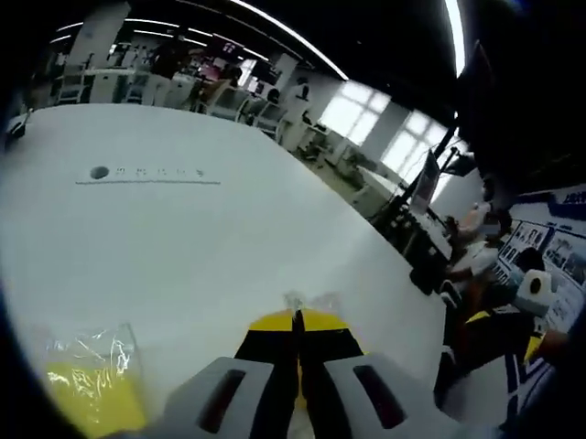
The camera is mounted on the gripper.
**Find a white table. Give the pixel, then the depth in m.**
(183, 247), 0.21 m

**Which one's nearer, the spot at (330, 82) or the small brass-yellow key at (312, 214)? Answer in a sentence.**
I don't see the small brass-yellow key anywhere in the frame.

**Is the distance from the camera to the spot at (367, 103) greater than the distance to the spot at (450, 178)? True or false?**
true

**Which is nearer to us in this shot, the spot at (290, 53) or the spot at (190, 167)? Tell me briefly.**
The spot at (190, 167), by the look of it.

